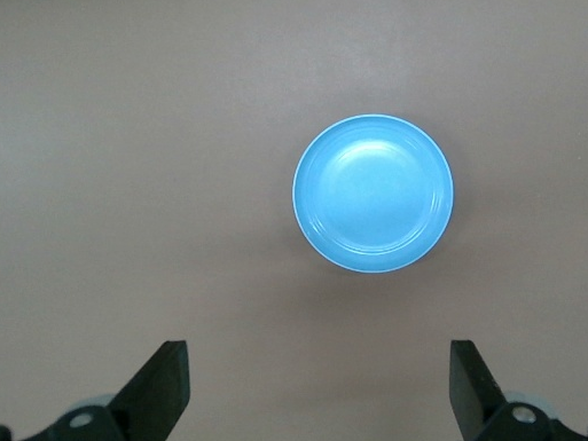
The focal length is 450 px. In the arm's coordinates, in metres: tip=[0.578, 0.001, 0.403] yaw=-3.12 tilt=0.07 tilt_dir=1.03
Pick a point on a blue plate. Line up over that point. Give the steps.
Blue plate: at (371, 191)
Spot straight below the gripper: (352, 184)
Gap right in the image: about 0.025 m
Gap up in the image: about -0.010 m
Image right, in the arm's axes = (cos(yaw), sin(yaw)) = (cos(-3.12), sin(-3.12)) = (-1.000, -0.022)
Image up, in the arm's axes = (-sin(yaw), cos(yaw)) = (0.022, -1.000)
Move = gap right * image right + gap up * image up = 0.025 * (-1.000, -0.022) + (-0.010) * (0.022, -1.000) = (-0.025, 0.009) m
Target = tip + move = (0.578, 0.001) + (-0.025, 0.009) = (0.553, 0.010) m
Distance to move = sqrt((-0.025)^2 + 0.009^2) = 0.027 m
Lined up already (within 0.02 m)? 0.027 >= 0.02, so no
